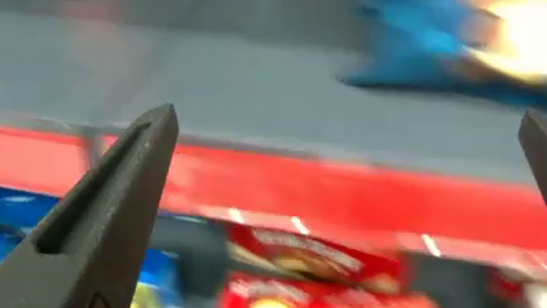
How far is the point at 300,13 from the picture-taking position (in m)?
0.394

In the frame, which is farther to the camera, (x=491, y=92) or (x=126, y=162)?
(x=491, y=92)

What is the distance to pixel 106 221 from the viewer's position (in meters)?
0.086

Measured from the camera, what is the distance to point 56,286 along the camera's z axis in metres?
0.074

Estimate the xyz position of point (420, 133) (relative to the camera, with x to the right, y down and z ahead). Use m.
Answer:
(0.093, -0.013, 0.271)

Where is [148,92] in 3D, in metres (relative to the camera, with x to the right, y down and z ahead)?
(-0.086, -0.044, 0.323)

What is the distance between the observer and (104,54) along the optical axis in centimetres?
36.3

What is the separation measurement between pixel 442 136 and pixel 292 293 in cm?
31.6

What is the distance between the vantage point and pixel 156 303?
55.3 centimetres

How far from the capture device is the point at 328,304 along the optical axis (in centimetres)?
52.0

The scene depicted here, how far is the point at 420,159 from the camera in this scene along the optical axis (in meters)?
0.255

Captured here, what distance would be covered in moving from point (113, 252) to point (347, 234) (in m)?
0.205

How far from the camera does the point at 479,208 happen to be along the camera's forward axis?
24.7 cm

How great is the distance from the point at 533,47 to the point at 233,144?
195 mm

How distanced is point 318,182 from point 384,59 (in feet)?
0.325

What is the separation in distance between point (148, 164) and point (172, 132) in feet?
0.059

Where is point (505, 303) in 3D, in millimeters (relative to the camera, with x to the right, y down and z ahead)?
(310, 200, 572)

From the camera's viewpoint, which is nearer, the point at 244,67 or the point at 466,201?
the point at 466,201

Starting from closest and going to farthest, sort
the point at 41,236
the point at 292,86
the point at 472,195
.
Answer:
the point at 41,236 < the point at 472,195 < the point at 292,86

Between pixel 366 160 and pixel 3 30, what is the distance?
0.336 meters

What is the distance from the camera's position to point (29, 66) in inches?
14.13

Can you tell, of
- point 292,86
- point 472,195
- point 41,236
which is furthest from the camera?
point 292,86
